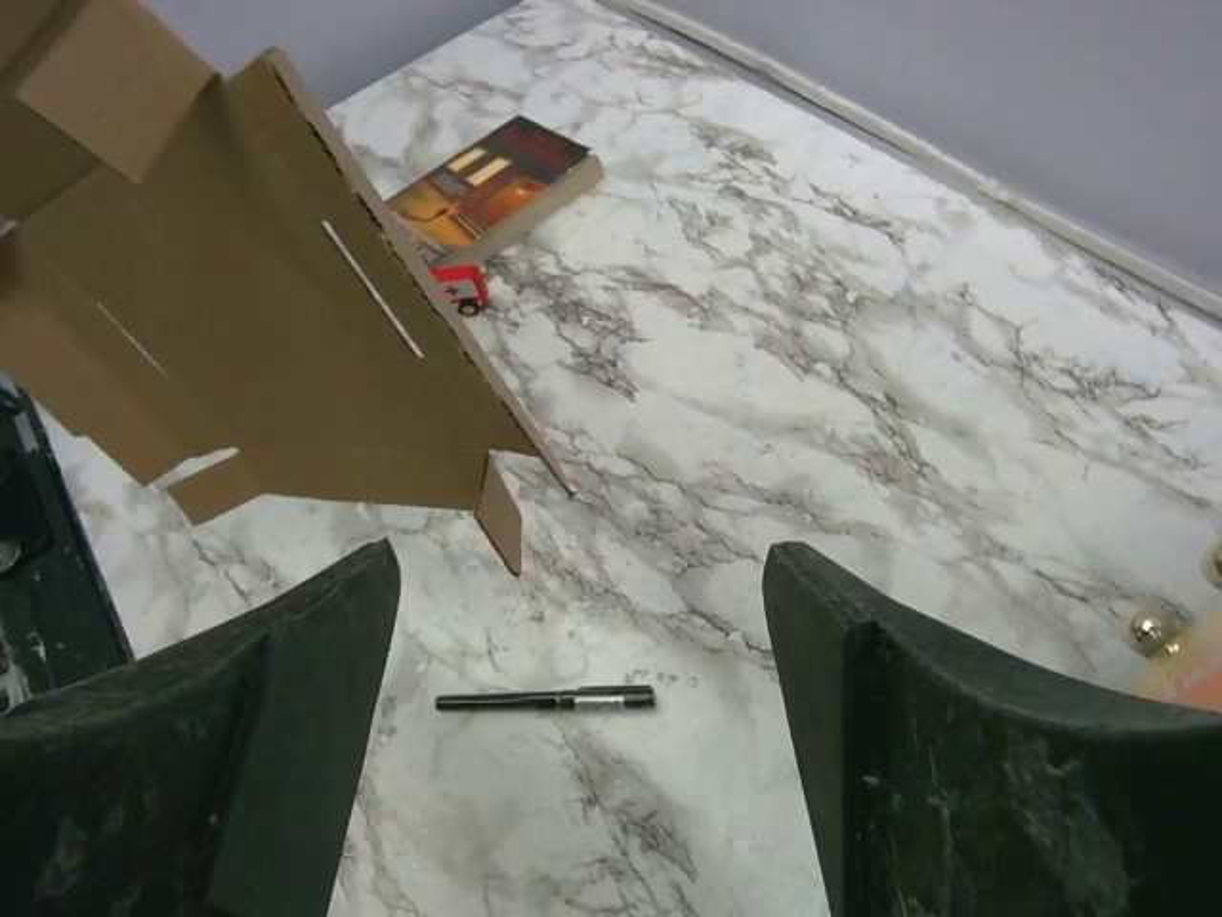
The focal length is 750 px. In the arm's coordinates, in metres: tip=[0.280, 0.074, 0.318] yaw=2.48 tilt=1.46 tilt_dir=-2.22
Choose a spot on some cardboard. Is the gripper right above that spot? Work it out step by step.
Cardboard: at (239, 300)
Going straight down, the gripper lands at: (678, 805)
Gap right in the image ~ -0.131 m
Gap up in the image ~ 0.129 m
Image right, in the arm's axes = (cos(yaw), sin(yaw)) = (cos(2.48), sin(2.48)) = (-0.789, 0.614)
Image up, in the arm's axes = (-sin(yaw), cos(yaw)) = (-0.614, -0.789)
Move = gap right * image right + gap up * image up = -0.131 * (-0.789, 0.614) + 0.129 * (-0.614, -0.789) = (0.024, -0.182) m
Goal = tip + move = (0.280, 0.074) + (0.024, -0.182) = (0.304, -0.108) m
Length of the move = sqrt(0.024**2 + (-0.182)**2) = 0.184 m
Lined up (within 0.02 m)? 0.184 >= 0.02, so no
